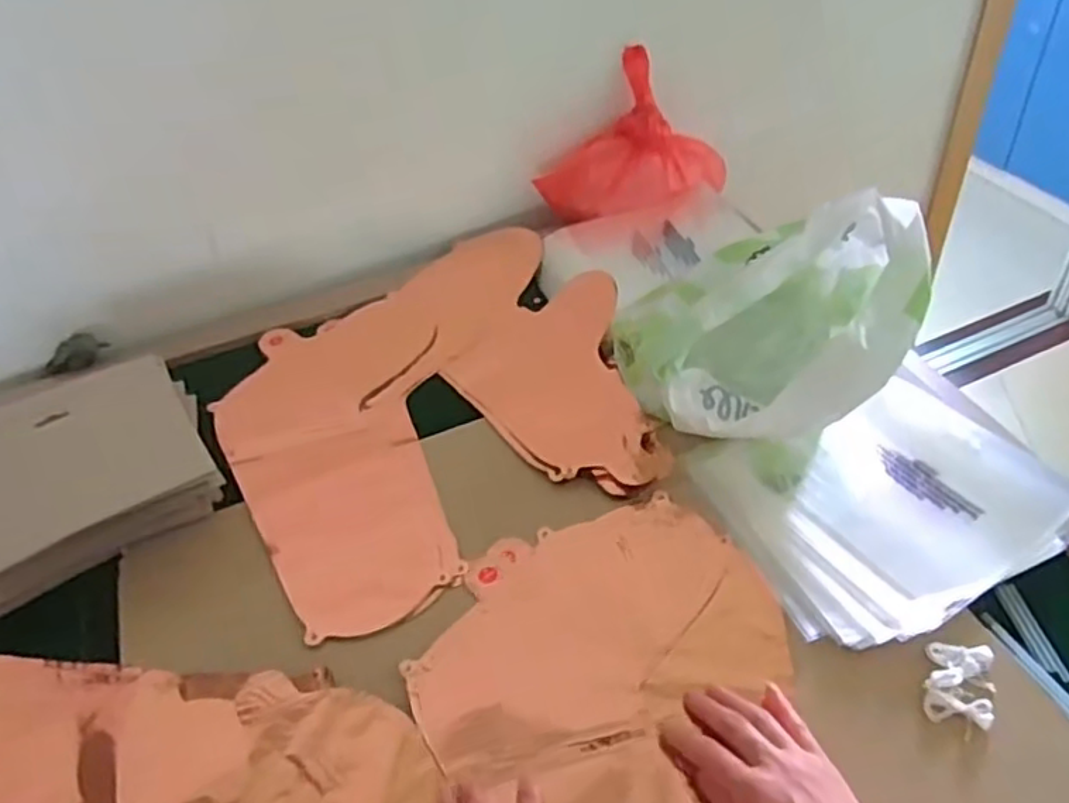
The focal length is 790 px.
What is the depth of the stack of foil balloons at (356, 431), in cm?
76.9
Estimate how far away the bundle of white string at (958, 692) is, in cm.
53.7
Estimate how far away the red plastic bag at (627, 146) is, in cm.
94.9
